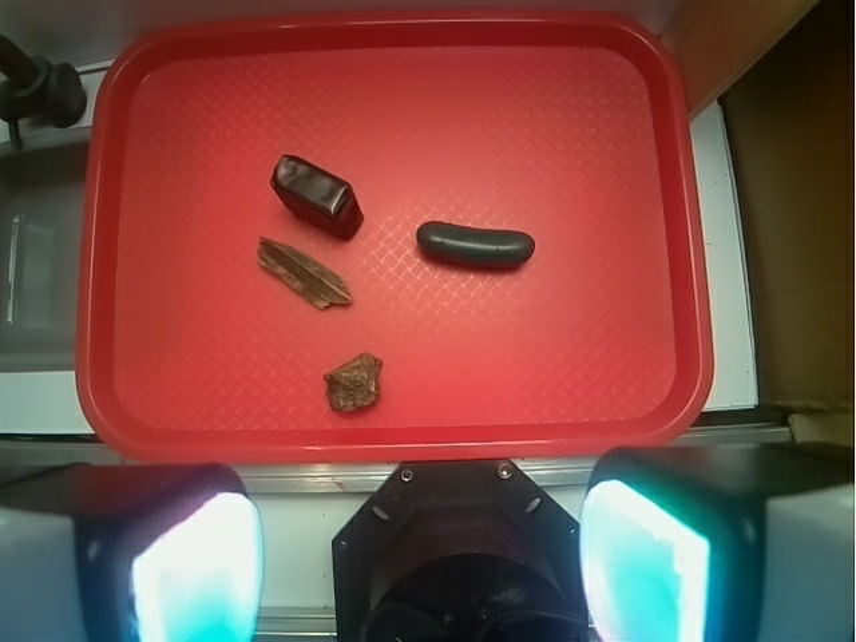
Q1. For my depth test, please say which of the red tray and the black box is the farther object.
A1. I think the red tray.

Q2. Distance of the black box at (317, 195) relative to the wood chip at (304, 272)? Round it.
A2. They're about 5 centimetres apart.

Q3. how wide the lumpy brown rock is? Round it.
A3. Around 4 centimetres, I'd say.

